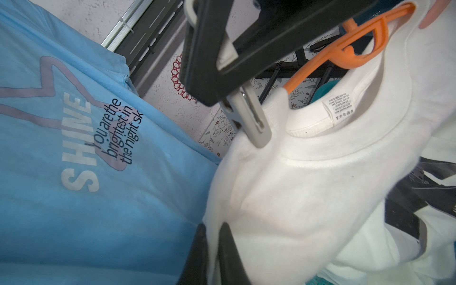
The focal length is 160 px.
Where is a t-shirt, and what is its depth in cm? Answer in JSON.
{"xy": [296, 193], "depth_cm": 11.1}
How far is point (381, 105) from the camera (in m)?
0.132
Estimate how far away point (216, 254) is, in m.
0.076
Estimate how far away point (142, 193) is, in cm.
19.8
